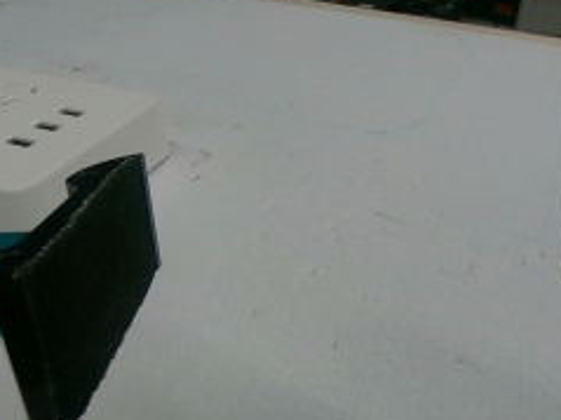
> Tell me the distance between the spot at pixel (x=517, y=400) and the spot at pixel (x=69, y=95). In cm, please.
22.3 centimeters
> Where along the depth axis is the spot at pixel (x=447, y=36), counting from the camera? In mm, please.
397 millimeters
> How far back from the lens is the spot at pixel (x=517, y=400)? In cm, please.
14.1 centimeters
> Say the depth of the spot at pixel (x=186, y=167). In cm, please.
24.7 centimeters
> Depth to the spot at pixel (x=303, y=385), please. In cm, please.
14.9 centimeters
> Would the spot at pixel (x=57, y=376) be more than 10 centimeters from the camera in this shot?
No
